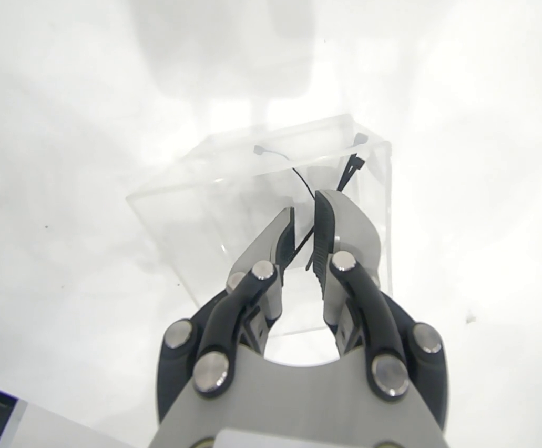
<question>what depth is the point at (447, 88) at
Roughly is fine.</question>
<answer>9 cm.</answer>
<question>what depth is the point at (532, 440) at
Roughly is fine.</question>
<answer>32 cm.</answer>
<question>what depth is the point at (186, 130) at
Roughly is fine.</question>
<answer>11 cm.</answer>
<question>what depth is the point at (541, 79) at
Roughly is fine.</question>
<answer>9 cm.</answer>
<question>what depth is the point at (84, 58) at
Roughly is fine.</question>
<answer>10 cm.</answer>
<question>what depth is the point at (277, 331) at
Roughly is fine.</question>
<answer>20 cm.</answer>
